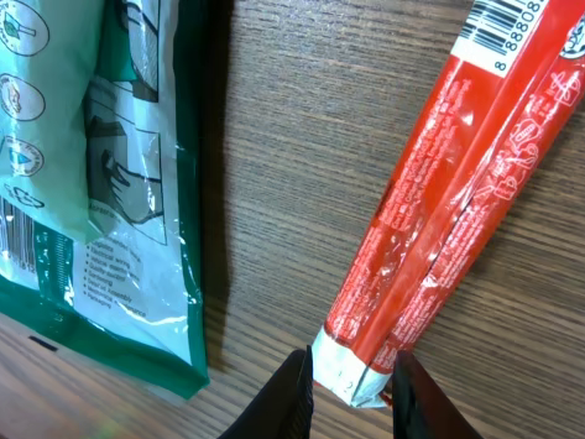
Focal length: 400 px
aim check on the green pack at (104, 294), tolerance 4cm
a) Yes
b) No
=> b) No
tcp to the green pack at (104, 294) along the approach axis, how far
a) 9.5cm
b) 6.3cm
=> b) 6.3cm
